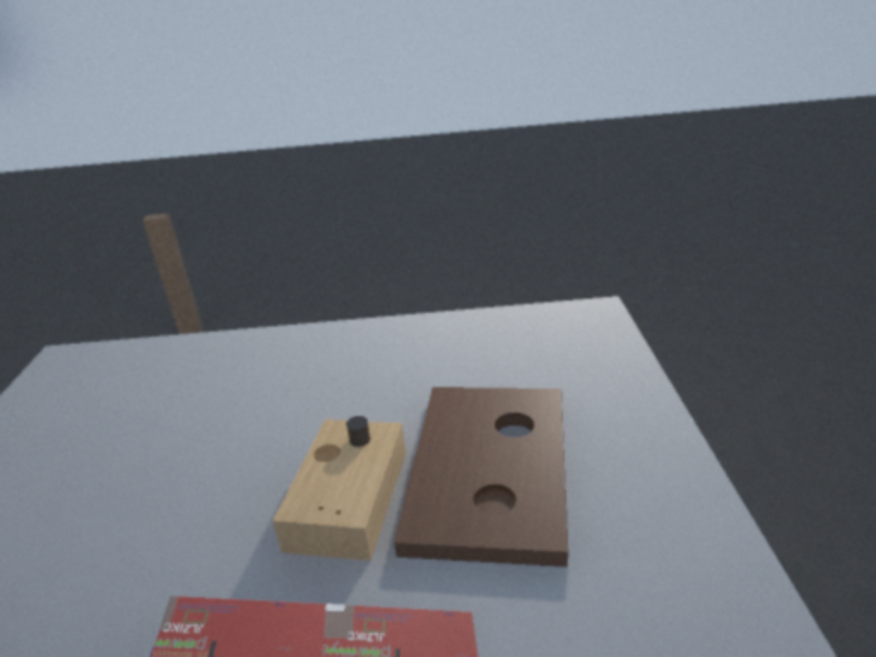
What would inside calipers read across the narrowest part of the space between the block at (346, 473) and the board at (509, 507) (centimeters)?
About 1.3 centimetres
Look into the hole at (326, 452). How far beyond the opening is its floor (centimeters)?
About 1.0 centimetres
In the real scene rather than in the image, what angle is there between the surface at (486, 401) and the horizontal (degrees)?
About 0 degrees
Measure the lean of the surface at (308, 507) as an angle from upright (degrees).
About 90 degrees
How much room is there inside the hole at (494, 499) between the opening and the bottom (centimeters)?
About 0.7 centimetres
